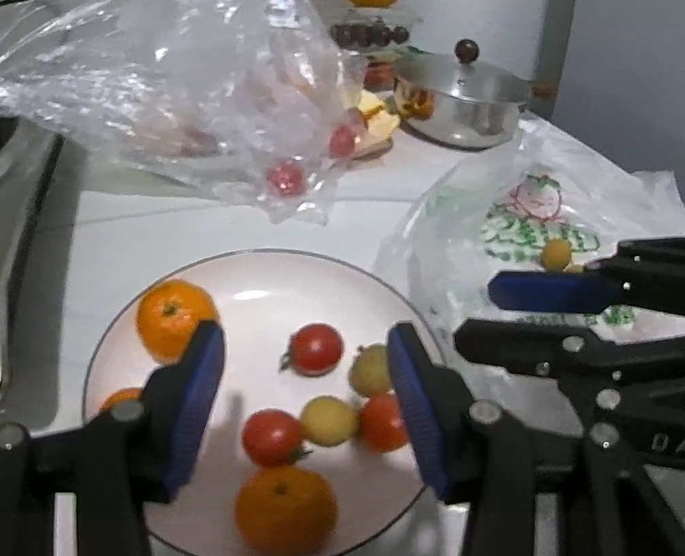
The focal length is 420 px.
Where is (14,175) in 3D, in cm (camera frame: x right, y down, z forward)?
(-22.1, -6.3, 21.0)

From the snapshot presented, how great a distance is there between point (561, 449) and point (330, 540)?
10.9 centimetres

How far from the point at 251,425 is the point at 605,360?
5.54 inches

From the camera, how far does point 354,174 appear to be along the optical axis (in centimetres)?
37.6

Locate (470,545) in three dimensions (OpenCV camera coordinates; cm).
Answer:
(2.1, 4.2, 5.3)

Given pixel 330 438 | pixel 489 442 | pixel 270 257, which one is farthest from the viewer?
pixel 270 257

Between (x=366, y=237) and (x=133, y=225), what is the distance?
18.9 centimetres

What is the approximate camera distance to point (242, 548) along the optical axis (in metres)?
0.14

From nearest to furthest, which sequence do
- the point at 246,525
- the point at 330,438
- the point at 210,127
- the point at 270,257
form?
the point at 246,525 < the point at 330,438 < the point at 270,257 < the point at 210,127

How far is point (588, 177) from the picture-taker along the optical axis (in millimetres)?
318

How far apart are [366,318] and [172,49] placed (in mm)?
214

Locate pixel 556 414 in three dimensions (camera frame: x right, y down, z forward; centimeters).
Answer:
(12.5, 8.2, 21.1)

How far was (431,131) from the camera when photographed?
42.2cm

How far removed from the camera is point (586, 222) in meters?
0.32

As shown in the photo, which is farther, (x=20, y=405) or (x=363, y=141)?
(x=363, y=141)

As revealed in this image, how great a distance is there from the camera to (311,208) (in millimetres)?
329

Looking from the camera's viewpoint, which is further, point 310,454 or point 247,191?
point 247,191

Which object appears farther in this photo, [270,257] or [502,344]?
[270,257]

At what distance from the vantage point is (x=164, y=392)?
0.09m

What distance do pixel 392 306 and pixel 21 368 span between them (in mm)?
233

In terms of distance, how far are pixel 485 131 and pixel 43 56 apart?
0.46m

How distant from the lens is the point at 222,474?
0.577ft

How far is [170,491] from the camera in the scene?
6.9cm
